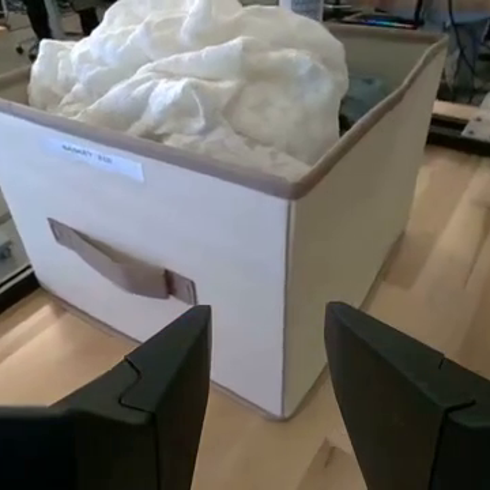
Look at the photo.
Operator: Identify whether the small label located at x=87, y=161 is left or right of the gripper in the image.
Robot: left
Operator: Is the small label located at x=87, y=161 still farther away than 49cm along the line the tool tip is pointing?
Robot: no
